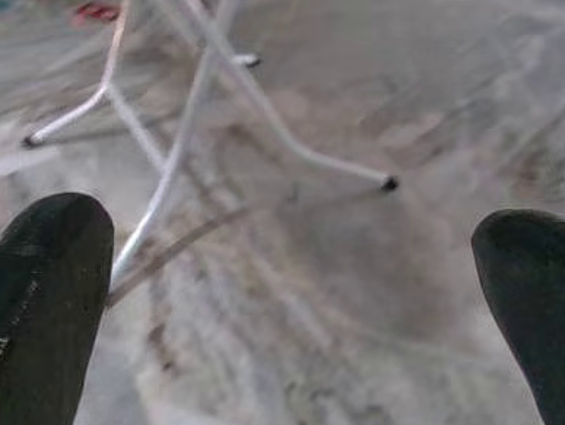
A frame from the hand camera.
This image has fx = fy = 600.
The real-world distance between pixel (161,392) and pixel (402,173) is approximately 24.1 inches.
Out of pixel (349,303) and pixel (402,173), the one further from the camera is pixel (402,173).
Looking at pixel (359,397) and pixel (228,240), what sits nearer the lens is pixel (359,397).
